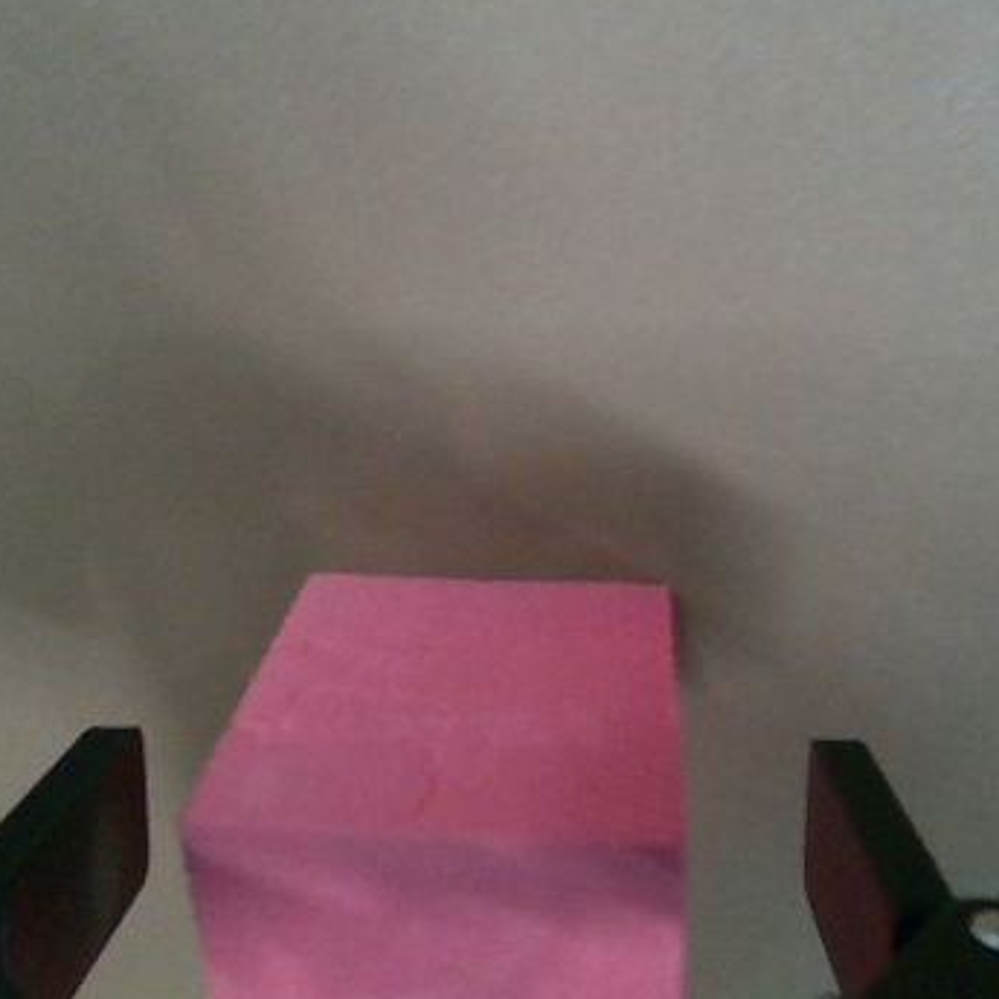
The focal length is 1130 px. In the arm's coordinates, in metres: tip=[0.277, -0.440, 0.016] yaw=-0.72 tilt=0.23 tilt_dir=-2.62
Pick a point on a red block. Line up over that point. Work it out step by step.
Red block: at (437, 840)
Going straight down, the gripper lands at: (478, 794)
Error right in the image ≈ 0.001 m
Error up in the image ≈ 0.023 m (measured parallel to the ground, though from here the point appears below the landing spot)
Image right, in the arm's axes = (cos(yaw), sin(yaw)) = (cos(-0.72), sin(-0.72)) = (0.752, -0.659)
Image up, in the arm's axes = (-sin(yaw), cos(yaw)) = (0.659, 0.752)
Move = error right × image right + error up × image up = 0.001 × (0.752, -0.659) + 0.023 × (0.659, 0.752) = (0.016, 0.017) m
New position = tip + move = (0.277, -0.440) + (0.016, 0.017) = (0.293, -0.423) m
Length of the move = √(0.016² + 0.017²) = 0.023 m
Lined up already (within 0.02 m)? 0.023 ≥ 0.02, so no
